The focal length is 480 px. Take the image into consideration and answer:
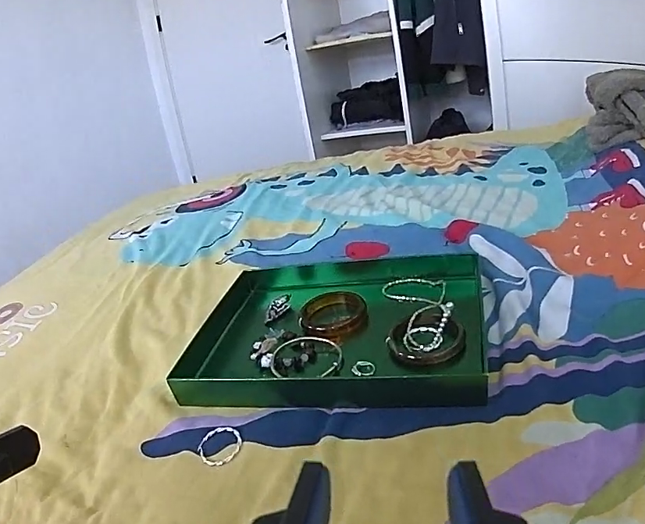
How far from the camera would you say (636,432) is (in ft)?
0.919

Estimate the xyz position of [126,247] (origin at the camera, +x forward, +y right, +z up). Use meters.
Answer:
(0.994, -0.430, 0.045)

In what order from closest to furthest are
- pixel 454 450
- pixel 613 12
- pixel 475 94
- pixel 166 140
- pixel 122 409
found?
pixel 454 450
pixel 122 409
pixel 613 12
pixel 475 94
pixel 166 140

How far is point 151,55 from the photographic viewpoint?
8.374 feet

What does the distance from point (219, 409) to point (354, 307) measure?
0.195m

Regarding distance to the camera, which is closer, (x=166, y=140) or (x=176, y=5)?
(x=176, y=5)

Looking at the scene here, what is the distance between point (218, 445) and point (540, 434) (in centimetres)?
26.8

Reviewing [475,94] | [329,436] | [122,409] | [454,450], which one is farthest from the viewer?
[475,94]

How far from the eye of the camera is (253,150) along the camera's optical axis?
2625mm

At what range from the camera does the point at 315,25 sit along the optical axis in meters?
1.857

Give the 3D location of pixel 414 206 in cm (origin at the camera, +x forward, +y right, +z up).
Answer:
(77.2, 14.7, 9.2)

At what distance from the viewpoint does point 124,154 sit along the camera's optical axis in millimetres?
2467

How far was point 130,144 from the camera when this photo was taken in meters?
2.503

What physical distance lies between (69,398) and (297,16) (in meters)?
1.669

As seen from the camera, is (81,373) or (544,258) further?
(81,373)

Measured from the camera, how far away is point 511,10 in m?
1.385

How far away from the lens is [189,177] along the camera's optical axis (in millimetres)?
2857

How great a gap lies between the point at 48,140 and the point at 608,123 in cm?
224.6

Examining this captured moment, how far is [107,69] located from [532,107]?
2119 millimetres

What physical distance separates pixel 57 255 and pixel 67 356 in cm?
66.1

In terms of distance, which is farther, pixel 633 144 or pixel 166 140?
pixel 166 140

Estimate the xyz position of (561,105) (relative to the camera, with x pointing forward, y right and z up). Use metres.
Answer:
(1.463, 0.797, 0.578)

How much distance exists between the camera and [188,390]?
1.445 feet
